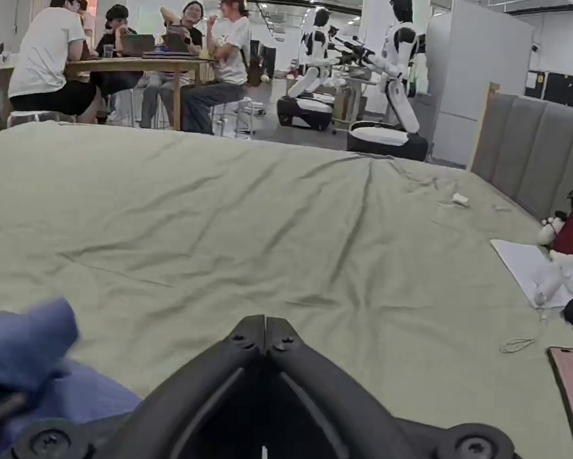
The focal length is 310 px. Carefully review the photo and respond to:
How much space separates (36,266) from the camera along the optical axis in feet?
1.13

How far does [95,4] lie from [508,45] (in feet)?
25.62

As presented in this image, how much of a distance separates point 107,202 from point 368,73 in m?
3.74

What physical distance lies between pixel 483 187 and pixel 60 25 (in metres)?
2.42

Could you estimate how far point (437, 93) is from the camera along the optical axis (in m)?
2.73

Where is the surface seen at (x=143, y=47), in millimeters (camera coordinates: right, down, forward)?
(-1052, -1307, 1801)

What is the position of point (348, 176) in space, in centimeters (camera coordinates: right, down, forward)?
(17.7, -14.7, 85.0)

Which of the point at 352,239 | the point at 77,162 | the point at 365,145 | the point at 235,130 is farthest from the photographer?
the point at 235,130

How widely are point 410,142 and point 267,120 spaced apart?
213.2cm

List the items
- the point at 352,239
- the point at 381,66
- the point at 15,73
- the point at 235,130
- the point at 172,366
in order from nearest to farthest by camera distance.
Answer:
the point at 172,366 → the point at 352,239 → the point at 15,73 → the point at 381,66 → the point at 235,130

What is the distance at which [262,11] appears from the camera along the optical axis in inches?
262.12

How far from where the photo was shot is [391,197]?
0.75 m

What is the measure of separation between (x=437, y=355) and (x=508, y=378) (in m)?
0.11

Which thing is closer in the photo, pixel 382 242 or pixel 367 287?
pixel 367 287

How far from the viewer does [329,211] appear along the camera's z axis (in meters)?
0.64

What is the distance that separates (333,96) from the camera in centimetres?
429.5

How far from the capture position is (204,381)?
2.96 inches

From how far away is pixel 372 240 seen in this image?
1.826 feet

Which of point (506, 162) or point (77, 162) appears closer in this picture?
point (77, 162)

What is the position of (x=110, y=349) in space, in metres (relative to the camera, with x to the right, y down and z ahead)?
(-0.181, 0.133, 0.276)

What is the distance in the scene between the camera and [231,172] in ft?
2.50

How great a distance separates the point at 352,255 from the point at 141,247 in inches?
13.27

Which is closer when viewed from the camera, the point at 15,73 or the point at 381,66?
the point at 15,73
